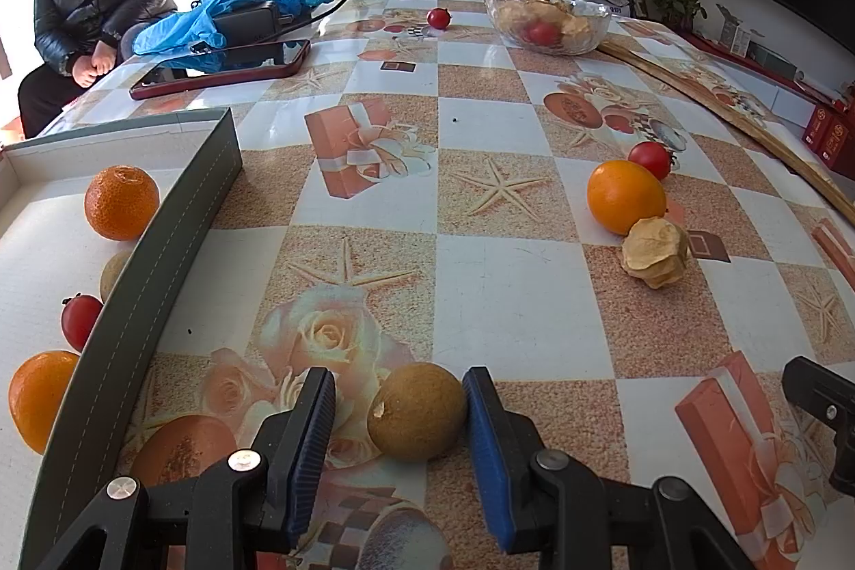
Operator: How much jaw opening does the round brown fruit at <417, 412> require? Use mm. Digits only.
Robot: 25
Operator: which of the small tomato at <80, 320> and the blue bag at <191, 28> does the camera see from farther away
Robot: blue bag
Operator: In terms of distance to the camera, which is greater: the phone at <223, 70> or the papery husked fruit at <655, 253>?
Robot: phone
